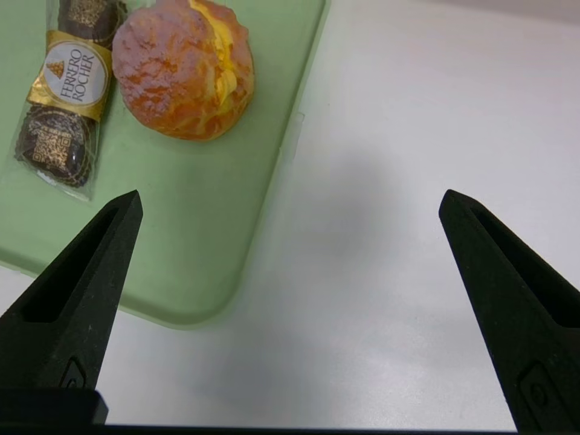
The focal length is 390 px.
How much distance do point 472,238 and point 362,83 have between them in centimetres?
15.8

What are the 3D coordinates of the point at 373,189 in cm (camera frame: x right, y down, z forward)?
(4.7, -1.6, 22.8)

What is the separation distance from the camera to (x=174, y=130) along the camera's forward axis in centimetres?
20.9

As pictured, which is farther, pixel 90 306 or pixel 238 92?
pixel 238 92

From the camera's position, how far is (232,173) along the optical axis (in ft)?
0.76

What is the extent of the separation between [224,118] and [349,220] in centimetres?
9.1

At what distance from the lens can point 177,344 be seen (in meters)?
0.22

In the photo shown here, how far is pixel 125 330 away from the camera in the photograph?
0.741 ft

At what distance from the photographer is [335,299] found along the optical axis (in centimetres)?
22.2

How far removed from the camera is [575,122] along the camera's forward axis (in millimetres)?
228

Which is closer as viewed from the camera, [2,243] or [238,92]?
[238,92]

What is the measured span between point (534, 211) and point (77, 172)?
25.7cm

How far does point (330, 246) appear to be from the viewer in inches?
8.88

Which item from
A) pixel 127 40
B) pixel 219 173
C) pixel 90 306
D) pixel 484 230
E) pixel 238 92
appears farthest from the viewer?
pixel 219 173

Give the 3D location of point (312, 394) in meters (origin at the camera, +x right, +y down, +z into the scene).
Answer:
(0.012, 0.097, 0.216)

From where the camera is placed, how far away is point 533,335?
0.08m

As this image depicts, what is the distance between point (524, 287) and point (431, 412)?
157 mm

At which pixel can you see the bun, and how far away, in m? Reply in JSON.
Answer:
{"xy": [183, 67], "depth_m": 0.185}
